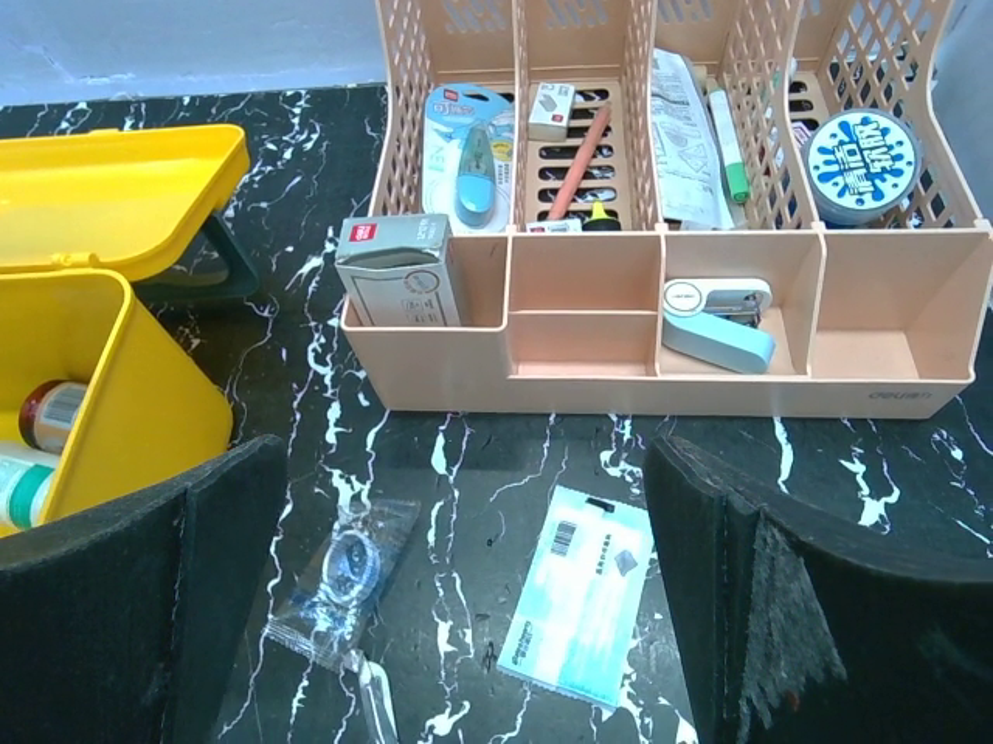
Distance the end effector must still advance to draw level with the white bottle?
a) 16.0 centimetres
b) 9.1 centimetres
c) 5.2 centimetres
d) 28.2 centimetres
b) 9.1 centimetres
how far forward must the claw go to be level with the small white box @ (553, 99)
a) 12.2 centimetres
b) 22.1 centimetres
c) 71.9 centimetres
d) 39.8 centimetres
d) 39.8 centimetres
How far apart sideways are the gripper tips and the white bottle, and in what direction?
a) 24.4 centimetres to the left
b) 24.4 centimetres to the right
a) 24.4 centimetres to the left
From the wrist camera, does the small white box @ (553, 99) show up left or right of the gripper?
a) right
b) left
a) right
